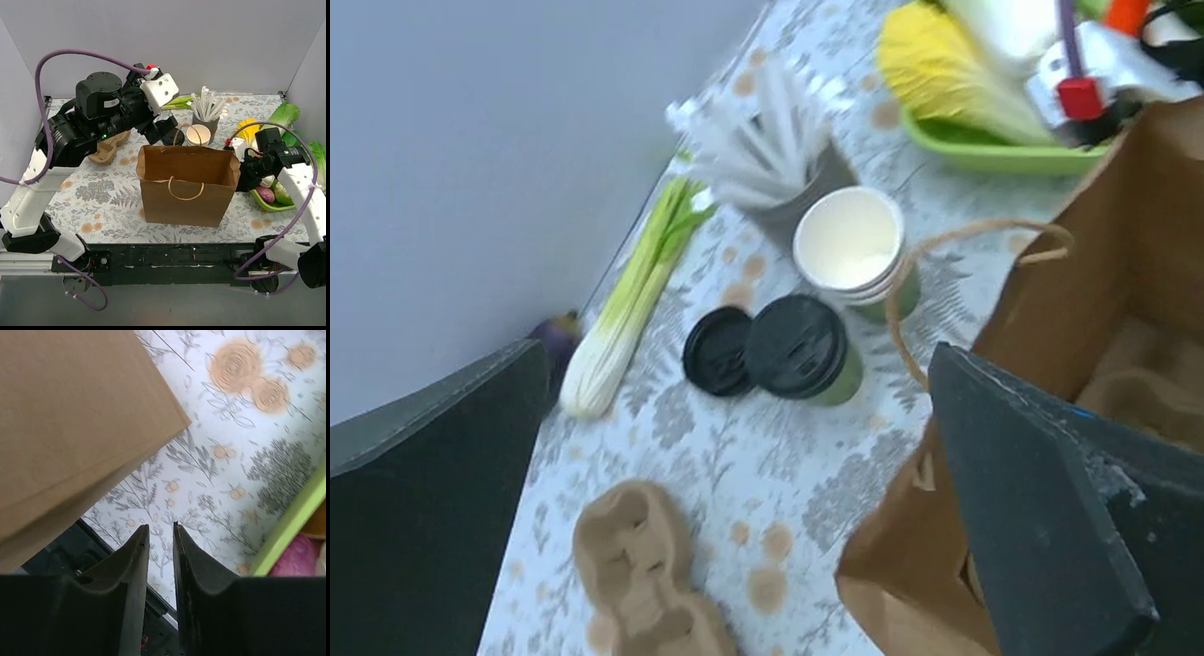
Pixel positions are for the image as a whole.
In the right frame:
Give the along-axis distance from the fingertip plane to the cup carrier at (x=1162, y=409). [centimeters] Reply in plain English.
It's 14.9 cm.
Along the line the hand is pointing, how far ahead of the fingertips does the takeout coffee at (x=803, y=351) lie in centimeters? Reply in plain English.
21.6 cm forward.
If I wanted my jaws lined up with the cup carrier at (x=1162, y=409), how far would I slide sideways in centimeters? Reply in plain English.
Roughly 30.2 cm right.
